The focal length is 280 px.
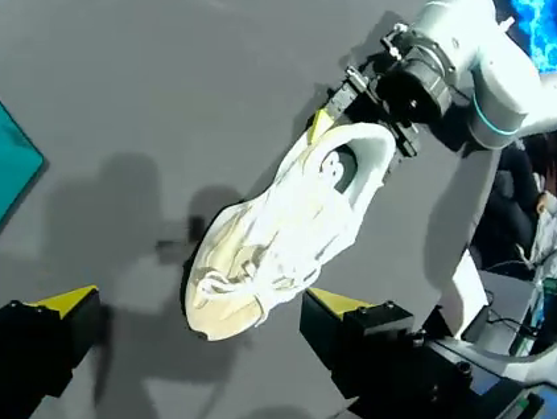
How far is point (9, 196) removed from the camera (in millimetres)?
223

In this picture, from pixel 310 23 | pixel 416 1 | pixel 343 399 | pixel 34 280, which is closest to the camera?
pixel 34 280

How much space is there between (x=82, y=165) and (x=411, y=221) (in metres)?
0.474

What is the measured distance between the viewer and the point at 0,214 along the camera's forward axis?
22.3 centimetres

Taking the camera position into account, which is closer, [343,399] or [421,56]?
[421,56]

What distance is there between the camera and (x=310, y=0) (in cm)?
35.6

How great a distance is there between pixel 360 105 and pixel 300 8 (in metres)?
0.176

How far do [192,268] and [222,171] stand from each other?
0.119 meters

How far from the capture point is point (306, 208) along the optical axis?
25.3cm

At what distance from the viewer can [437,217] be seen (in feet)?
1.425

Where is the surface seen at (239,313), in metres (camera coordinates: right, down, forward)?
(-0.036, 0.106, 0.270)

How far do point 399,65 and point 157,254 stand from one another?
1.145ft

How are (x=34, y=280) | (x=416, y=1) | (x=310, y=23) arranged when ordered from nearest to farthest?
(x=34, y=280) < (x=310, y=23) < (x=416, y=1)

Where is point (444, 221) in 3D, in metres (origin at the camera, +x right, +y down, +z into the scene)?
(0.303, 0.025, 0.441)

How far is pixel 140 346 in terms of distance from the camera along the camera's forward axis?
0.300 m

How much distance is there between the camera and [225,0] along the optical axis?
31.5cm

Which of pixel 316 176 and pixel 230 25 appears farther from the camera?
pixel 230 25

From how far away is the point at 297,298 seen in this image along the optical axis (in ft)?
1.176

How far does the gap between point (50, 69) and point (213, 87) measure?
9.13 inches

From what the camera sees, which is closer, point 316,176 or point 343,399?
point 316,176

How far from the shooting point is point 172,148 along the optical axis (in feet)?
1.000

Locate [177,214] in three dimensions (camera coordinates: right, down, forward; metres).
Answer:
(-0.117, 0.007, 0.310)

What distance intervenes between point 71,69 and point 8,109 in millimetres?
113
